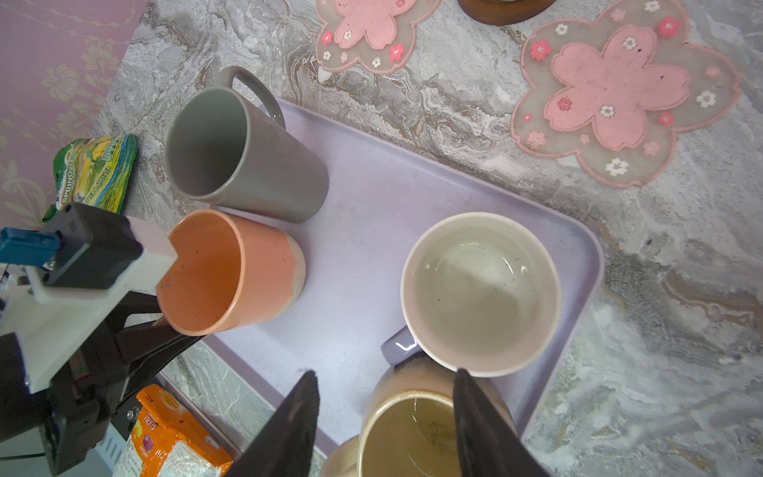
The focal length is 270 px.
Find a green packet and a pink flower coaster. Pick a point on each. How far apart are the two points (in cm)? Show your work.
Green packet: at (93, 163), depth ≈ 37.1 cm
Pink flower coaster: at (626, 86), depth ≈ 22.0 cm
Gap across the image ≈ 60.1 cm
Depth gap = 37.1 − 22.0 = 15.1 cm
Total distance = √(gap across the image² + depth gap²) = √(60.1² + 15.1²) = 62.0 cm
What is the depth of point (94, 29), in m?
0.444
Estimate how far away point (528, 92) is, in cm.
24.1
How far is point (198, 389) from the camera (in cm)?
31.1
